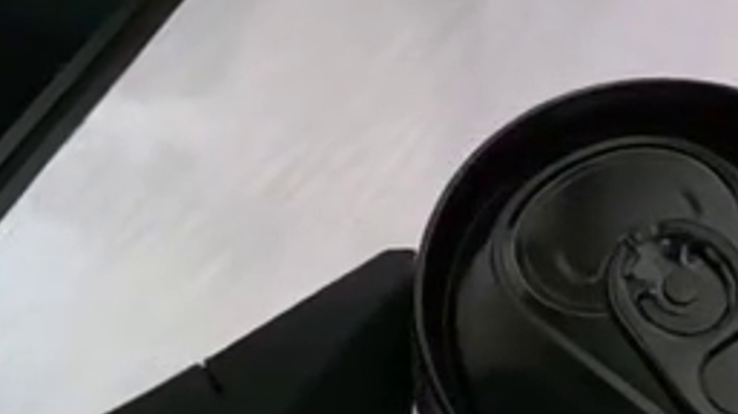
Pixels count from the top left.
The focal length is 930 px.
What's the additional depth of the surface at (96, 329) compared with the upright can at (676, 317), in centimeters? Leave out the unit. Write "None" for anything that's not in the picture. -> 19.3
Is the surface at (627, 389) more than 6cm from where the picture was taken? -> Yes
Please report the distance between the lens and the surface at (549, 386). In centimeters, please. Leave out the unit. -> 9.3
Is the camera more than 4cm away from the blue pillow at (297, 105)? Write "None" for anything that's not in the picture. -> None
